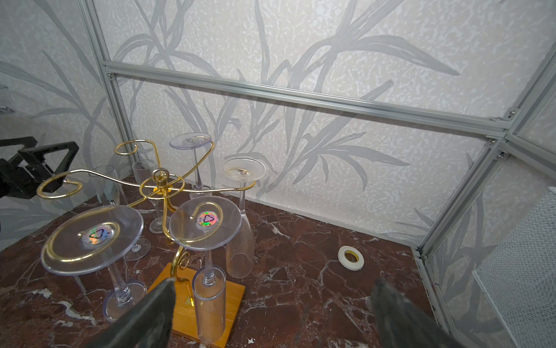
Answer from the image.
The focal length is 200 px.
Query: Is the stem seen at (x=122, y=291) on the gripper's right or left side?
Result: left
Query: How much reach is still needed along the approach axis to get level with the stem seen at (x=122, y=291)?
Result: about 8.4 cm
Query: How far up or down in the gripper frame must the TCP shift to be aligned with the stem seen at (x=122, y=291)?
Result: 12.5 cm down
